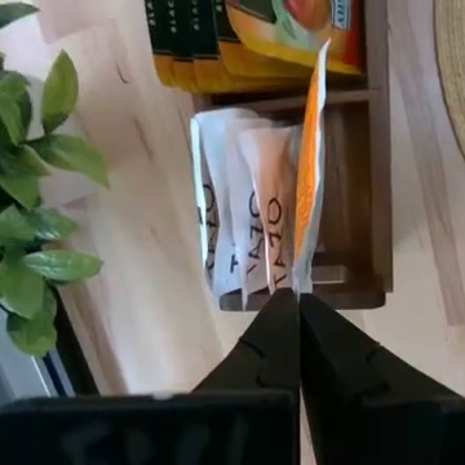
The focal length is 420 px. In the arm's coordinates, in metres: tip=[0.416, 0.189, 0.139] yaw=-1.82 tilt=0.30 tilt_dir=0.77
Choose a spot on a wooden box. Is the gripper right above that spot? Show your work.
Wooden box: pixel (353, 122)
Spot straight below the gripper: (340, 233)
Offset right in the image ≈ 0.006 m
Offset up in the image ≈ 0.055 m
Image right, in the arm's axes = (cos(yaw), sin(yaw)) = (cos(-1.82), sin(-1.82)) = (-0.247, -0.969)
Image up, in the arm's axes = (-sin(yaw), cos(yaw)) = (0.969, -0.247)
Move = offset right · image right + offset up · image up = 0.006 · (-0.247, -0.969) + 0.055 · (0.969, -0.247) = (0.052, -0.019) m
New position = tip + move = (0.416, 0.189) + (0.052, -0.019) = (0.468, 0.170) m
Length of the move = √(0.052² + (-0.019)²) = 0.055 m
Lined up (within 0.02 m)? 0.055 ≥ 0.02, so no
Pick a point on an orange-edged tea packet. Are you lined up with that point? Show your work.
Orange-edged tea packet: pixel (283, 27)
Spot straight below the gripper: (340, 233)
Offset right in the image ≈ -0.015 m
Offset up in the image ≈ 0.083 m
Image right, in the arm's axes = (cos(yaw), sin(yaw)) = (cos(-1.82), sin(-1.82)) = (-0.247, -0.969)
Image up, in the arm's axes = (-sin(yaw), cos(yaw)) = (0.969, -0.247)
Move = offset right · image right + offset up · image up = -0.015 · (-0.247, -0.969) + 0.083 · (0.969, -0.247) = (0.084, -0.006) m
New position = tip + move = (0.416, 0.189) + (0.084, -0.006) = (0.500, 0.183) m
Length of the move = √(0.084² + (-0.006)²) = 0.084 m
Lined up (within 0.02 m)? 0.084 ≥ 0.02, so no
